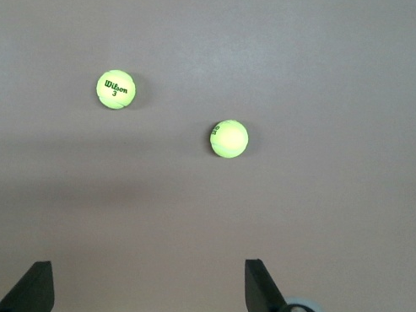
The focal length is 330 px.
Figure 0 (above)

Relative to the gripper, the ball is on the left.
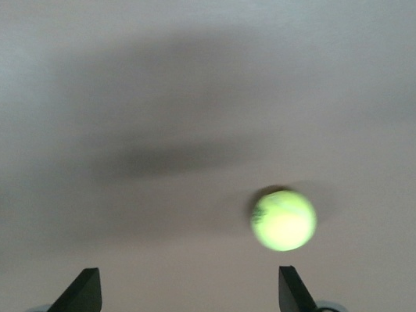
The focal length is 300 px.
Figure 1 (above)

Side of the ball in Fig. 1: right.
